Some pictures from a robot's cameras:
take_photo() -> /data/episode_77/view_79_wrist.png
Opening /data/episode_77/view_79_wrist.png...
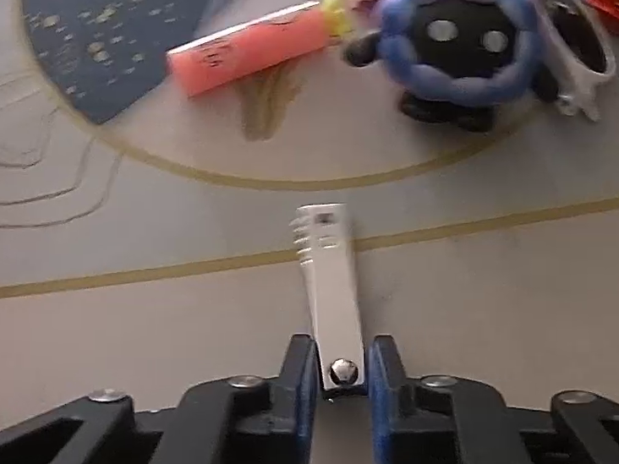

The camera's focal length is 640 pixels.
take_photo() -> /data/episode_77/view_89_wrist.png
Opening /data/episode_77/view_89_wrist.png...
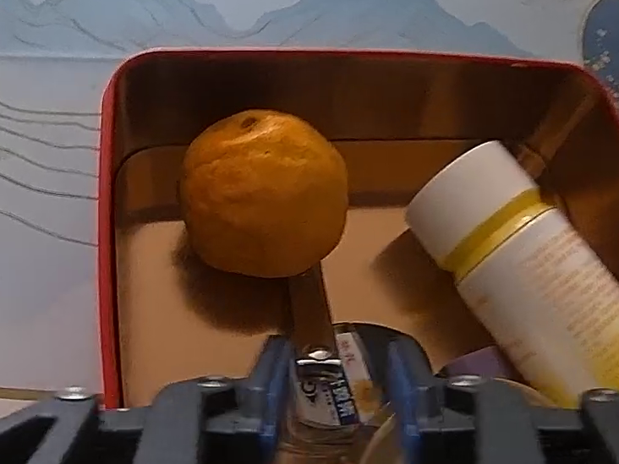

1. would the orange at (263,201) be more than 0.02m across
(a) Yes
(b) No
a
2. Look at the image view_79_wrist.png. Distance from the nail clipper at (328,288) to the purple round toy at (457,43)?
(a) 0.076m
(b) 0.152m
a
